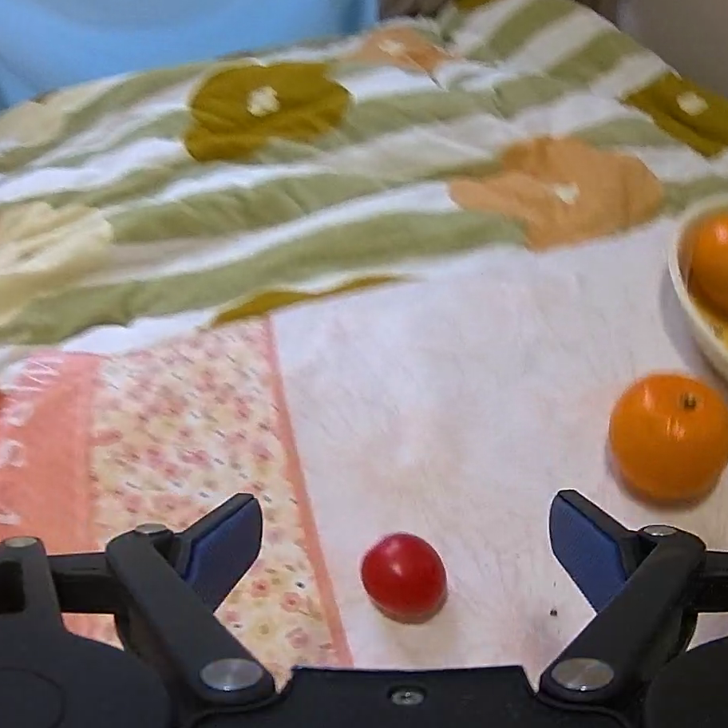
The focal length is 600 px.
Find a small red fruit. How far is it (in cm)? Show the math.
Position in the image: (404, 575)
Endpoints: (376, 608), (434, 549)
Size in pixels = sqrt((434 - 376)**2 + (608 - 549)**2) = 83 px
Actual size ~ 3.2 cm
Depth = focal length * actual size / size in pixels = 600 * 3.2 / 83 = 23.1 cm
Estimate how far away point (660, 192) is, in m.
0.70
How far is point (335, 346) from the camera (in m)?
0.32
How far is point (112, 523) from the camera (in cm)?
25.1
